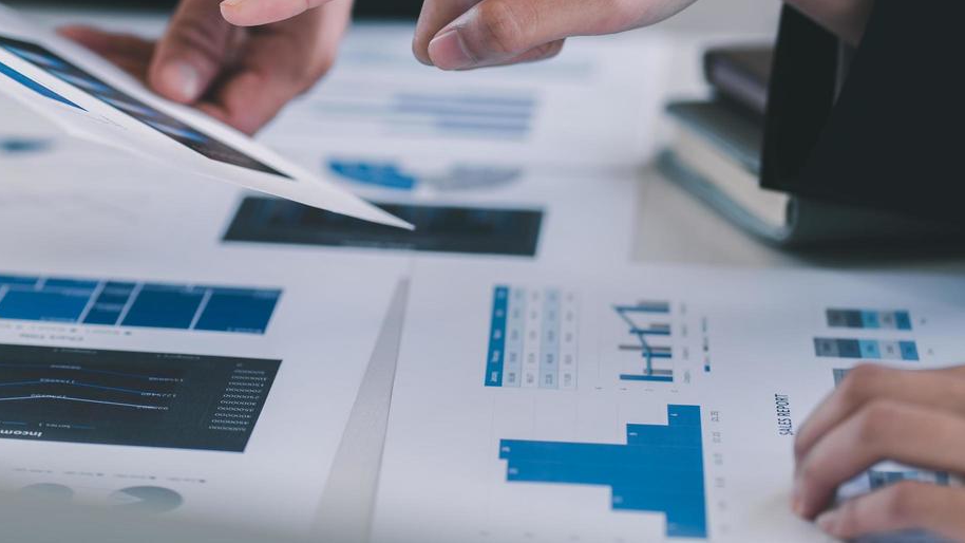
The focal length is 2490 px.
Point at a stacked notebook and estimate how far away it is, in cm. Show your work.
Pixel: (736, 158)
Opposite edges: (674, 103), (938, 239)
Apparent span = sqrt((938 - 674)^2 + (239 - 103)^2) = 297 px
Real span ≈ 11.7 cm
Distance from the camera = focal length * real span / apparent span = 2490 * 11.7 / 297 = 98.1 cm
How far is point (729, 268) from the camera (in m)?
0.927
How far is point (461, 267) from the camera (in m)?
0.930
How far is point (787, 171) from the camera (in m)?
0.915
